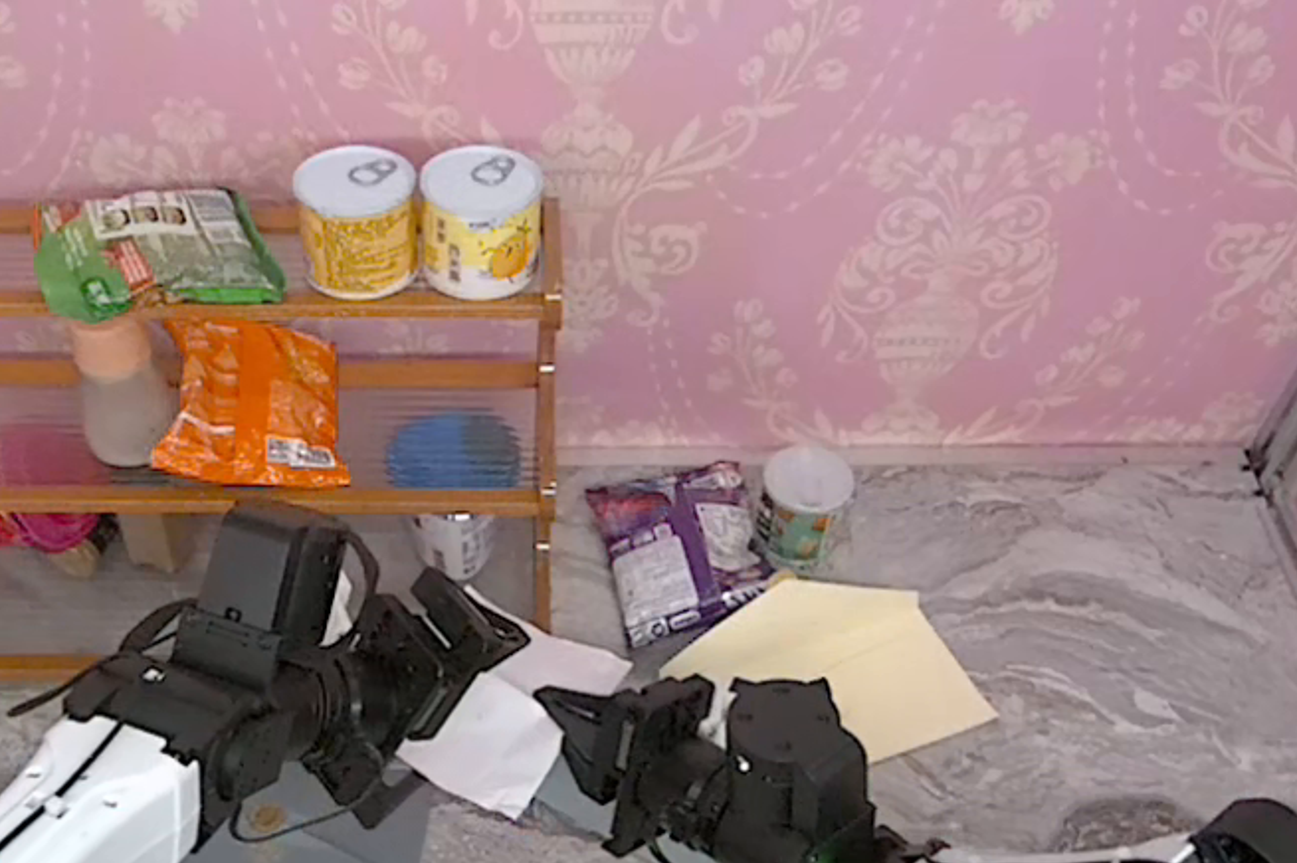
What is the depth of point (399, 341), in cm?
117.2
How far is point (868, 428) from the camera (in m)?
1.251
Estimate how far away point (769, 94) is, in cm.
100.1
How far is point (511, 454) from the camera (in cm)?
107.4
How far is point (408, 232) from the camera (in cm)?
89.7
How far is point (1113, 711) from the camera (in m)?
1.069
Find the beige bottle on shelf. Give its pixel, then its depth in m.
(123, 398), 0.978 m
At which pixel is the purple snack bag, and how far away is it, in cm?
(684, 547), 111.7 cm
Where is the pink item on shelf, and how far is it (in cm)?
(26, 452), 104.9 cm
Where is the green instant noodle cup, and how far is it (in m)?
(804, 489), 1.116 m
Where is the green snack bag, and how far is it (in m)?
(111, 256), 0.884 m
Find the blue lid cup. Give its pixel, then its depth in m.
(444, 452), 1.080 m
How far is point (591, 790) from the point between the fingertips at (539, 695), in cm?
8.4
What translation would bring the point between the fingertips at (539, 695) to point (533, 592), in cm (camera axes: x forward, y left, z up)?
20.5, -0.1, 6.4
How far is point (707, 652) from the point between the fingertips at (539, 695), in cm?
22.1
